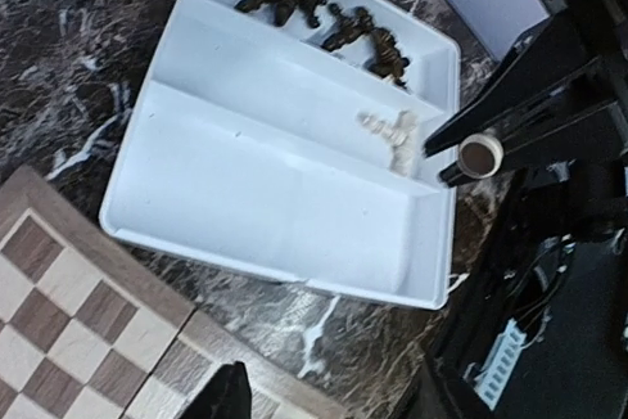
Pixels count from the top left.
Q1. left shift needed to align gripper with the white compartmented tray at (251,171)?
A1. yes

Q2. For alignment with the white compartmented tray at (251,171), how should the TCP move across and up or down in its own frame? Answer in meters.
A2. 0.059 meters to the left and 0.063 meters down.

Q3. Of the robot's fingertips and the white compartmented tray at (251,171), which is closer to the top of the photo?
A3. The white compartmented tray at (251,171).

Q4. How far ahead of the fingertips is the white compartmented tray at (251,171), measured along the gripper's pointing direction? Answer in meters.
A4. Roughly 0.232 meters.

